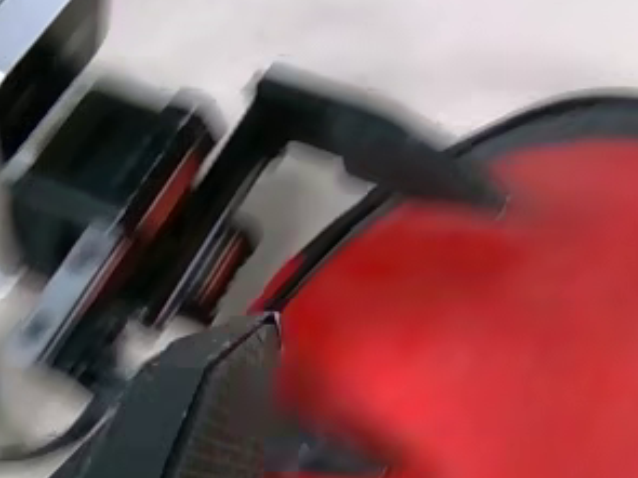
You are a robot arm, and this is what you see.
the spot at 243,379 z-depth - 87 millimeters
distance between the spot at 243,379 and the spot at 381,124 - 134 millimeters
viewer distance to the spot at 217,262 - 232 millimeters
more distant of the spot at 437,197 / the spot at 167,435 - the spot at 437,197
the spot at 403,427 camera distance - 209 millimeters
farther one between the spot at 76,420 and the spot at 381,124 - the spot at 76,420
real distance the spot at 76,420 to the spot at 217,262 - 92 millimeters
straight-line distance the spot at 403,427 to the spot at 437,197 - 59 millimeters
